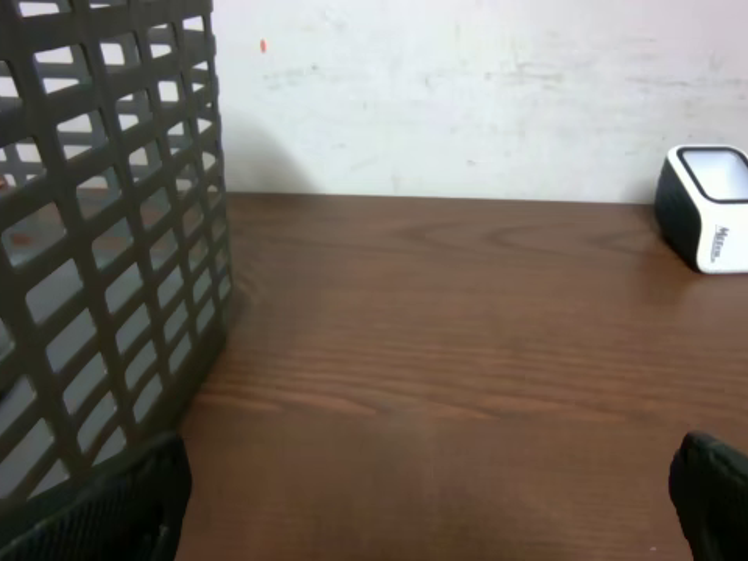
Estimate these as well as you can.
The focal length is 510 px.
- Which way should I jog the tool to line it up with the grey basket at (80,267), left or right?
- Left.
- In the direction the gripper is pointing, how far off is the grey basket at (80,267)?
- 0.101 metres.
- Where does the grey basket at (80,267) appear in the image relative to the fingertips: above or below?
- Above.
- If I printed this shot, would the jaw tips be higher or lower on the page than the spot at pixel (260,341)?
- Lower.
